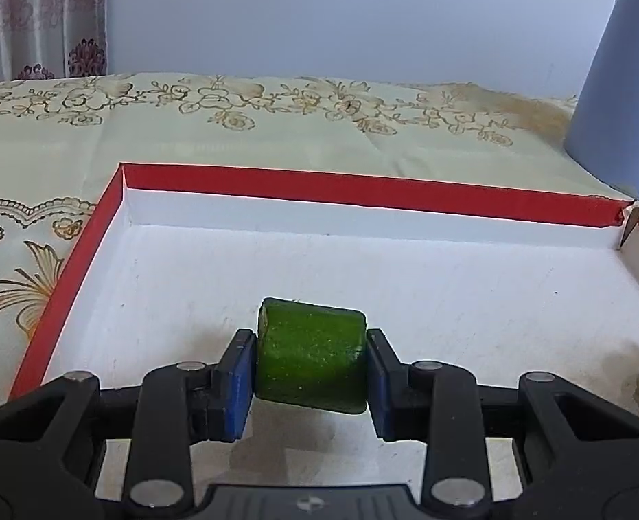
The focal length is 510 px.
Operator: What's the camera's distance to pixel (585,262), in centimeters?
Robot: 29
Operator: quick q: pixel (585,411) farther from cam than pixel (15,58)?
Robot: no
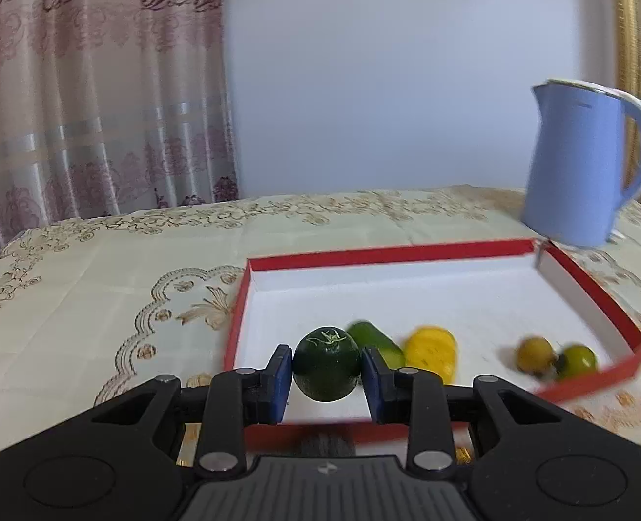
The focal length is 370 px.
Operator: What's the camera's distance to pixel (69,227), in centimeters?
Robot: 54
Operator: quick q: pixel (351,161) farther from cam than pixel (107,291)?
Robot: yes
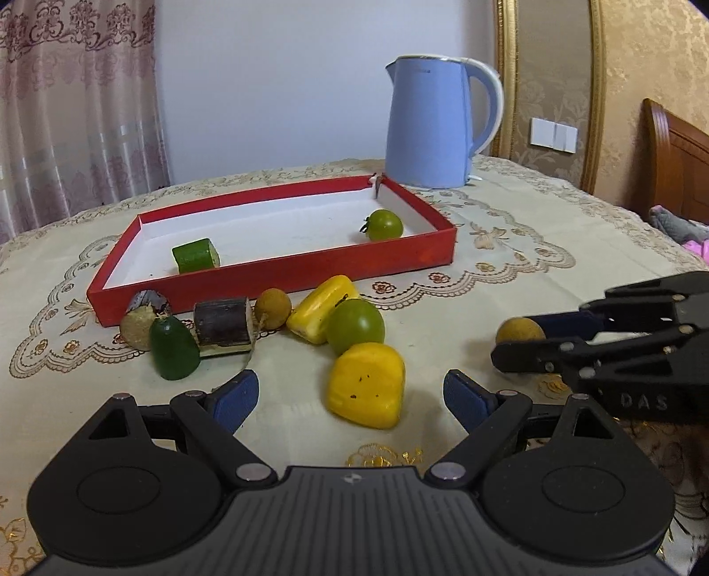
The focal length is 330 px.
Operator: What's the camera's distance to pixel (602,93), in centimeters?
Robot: 70
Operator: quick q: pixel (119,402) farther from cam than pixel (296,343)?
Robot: no
